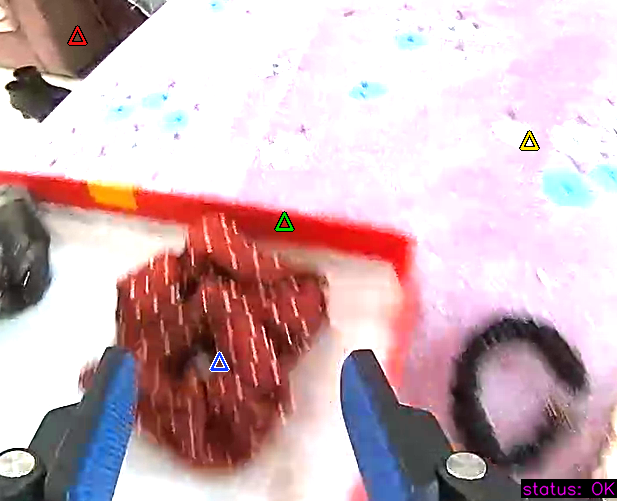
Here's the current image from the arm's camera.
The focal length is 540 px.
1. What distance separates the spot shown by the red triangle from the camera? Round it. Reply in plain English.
About 162 cm.
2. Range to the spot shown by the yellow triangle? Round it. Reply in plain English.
Somewhere near 25 cm.
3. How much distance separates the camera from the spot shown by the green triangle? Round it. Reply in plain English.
21 cm, roughly.
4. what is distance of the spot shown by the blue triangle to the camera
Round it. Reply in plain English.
The camera is 17 cm from the spot shown by the blue triangle.
